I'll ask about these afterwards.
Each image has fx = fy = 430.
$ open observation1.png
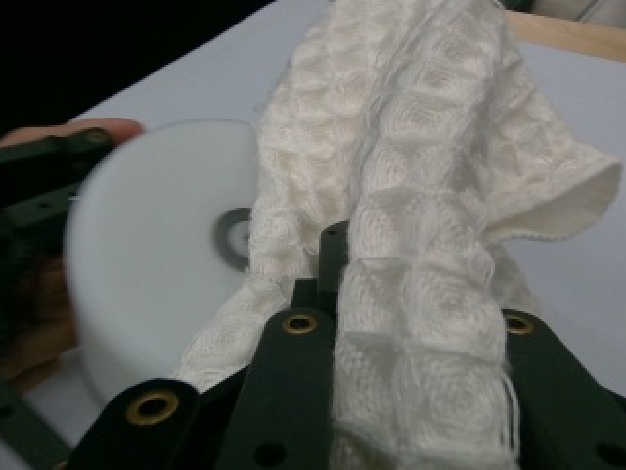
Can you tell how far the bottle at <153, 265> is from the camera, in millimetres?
I'd say 132 millimetres.
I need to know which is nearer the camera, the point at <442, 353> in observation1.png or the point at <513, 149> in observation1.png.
Closer: the point at <442, 353> in observation1.png
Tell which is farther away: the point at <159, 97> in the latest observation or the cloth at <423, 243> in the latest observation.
That's the point at <159, 97> in the latest observation.
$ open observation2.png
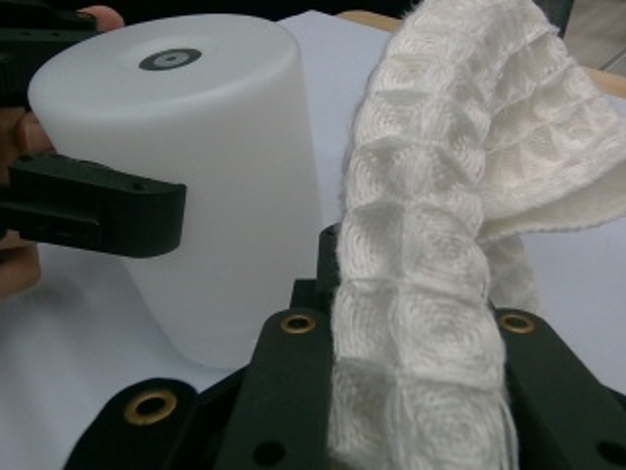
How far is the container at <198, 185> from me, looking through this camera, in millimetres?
Estimated at 135 millimetres.
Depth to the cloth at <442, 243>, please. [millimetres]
Roughly 70 millimetres from the viewpoint.
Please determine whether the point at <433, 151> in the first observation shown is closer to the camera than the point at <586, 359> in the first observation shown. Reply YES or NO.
YES
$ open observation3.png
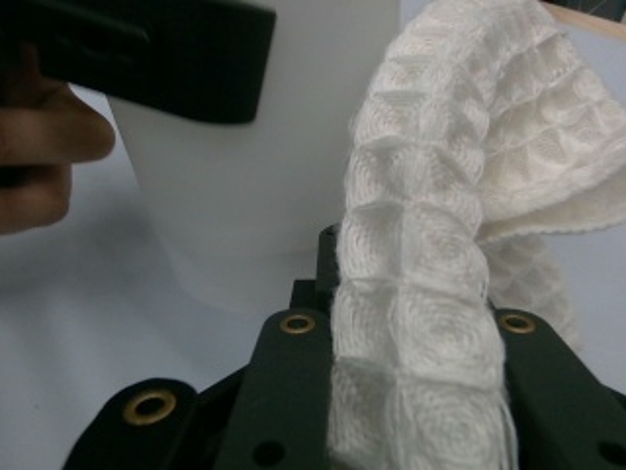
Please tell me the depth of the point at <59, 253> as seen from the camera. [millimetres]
Roughly 223 millimetres from the viewpoint.
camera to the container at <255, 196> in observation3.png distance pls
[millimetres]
It's 136 millimetres away.
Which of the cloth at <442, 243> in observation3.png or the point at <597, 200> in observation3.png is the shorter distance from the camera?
That's the cloth at <442, 243> in observation3.png.
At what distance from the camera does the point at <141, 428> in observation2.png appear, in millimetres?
Close to 58 millimetres.
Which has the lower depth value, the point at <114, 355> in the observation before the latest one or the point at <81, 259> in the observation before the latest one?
It's the point at <114, 355> in the observation before the latest one.
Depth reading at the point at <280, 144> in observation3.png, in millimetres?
Its depth is about 124 millimetres.
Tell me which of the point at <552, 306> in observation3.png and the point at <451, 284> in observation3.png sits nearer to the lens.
That's the point at <451, 284> in observation3.png.
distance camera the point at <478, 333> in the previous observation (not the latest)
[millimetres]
About 64 millimetres.
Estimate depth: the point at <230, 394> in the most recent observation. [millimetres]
That's 71 millimetres.
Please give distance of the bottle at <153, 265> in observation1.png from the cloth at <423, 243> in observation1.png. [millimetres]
approx 90 millimetres
